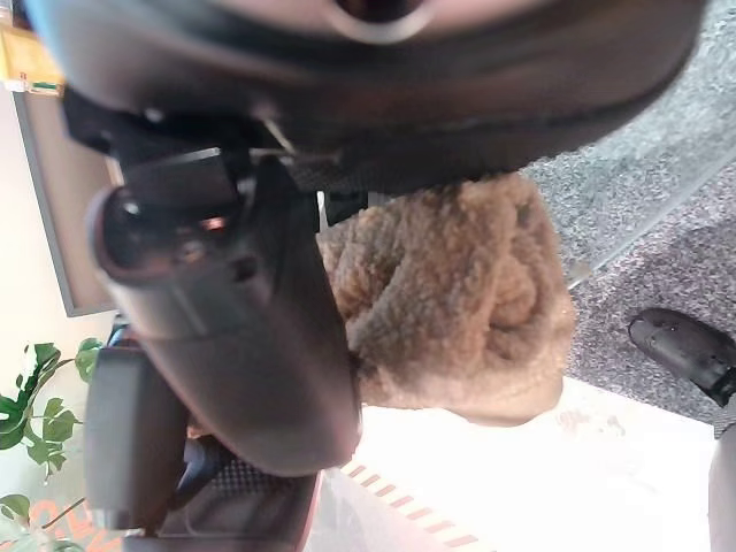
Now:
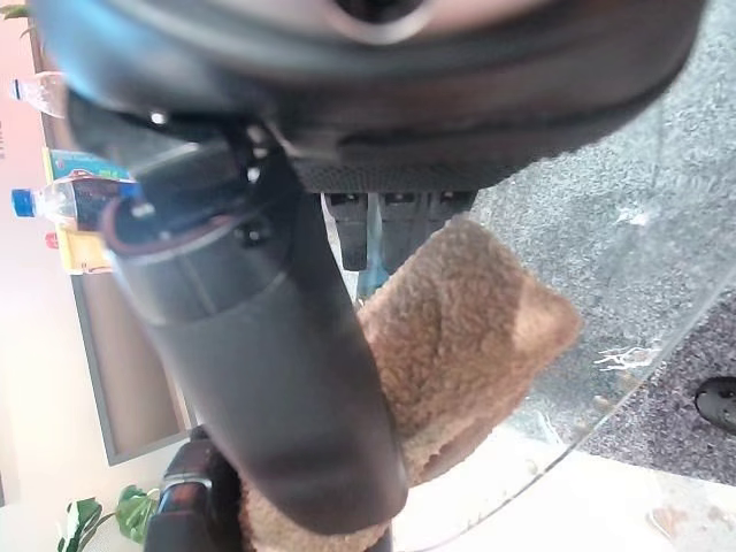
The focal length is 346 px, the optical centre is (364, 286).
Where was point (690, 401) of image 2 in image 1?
[625, 326]
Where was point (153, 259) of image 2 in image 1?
moved
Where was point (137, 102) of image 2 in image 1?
on the gripper
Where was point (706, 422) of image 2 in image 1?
[633, 345]
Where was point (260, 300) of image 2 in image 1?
moved
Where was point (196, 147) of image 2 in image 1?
moved
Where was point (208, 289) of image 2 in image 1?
moved
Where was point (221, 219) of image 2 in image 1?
moved
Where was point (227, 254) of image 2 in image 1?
moved
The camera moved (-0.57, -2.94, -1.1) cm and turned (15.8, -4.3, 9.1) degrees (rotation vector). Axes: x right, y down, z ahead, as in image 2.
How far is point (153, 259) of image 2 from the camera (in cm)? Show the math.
Match in image 1: it moved, so can't triangulate
Depth by eye ≈ 6.1 cm
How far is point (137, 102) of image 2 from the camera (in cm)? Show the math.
Match in image 1: it moves with the camera, so can't triangulate
Depth by eye ≈ 5.1 cm
